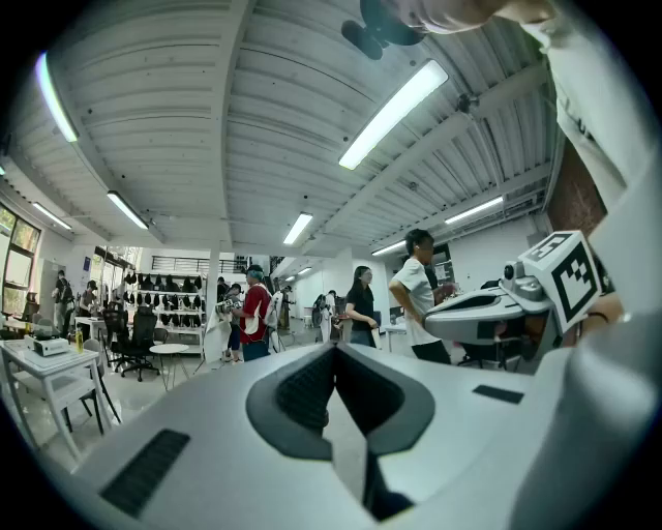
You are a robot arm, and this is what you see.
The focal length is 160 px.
is pixel x=361, y=186 nearer to camera compared to pixel x=212, y=293
(yes/no)
Answer:
yes
How far apart, point to point, are pixel x=369, y=325 and pixel x=471, y=202? A rough figure will do. Say it as you would aloud.
Answer:
three hundred eleven centimetres
Pixel x=251, y=272 vs pixel x=232, y=234: is the first one farther from the camera? (yes/no)
Answer:
no
